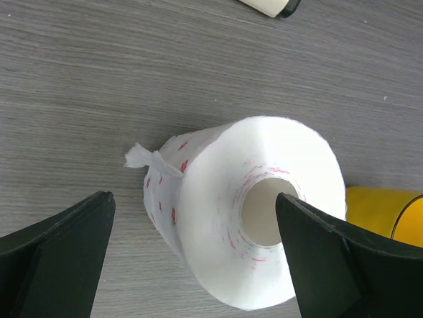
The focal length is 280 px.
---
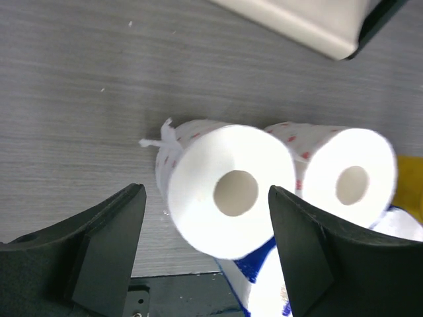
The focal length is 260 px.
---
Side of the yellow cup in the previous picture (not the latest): right.
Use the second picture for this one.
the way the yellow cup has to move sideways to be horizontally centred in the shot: left.
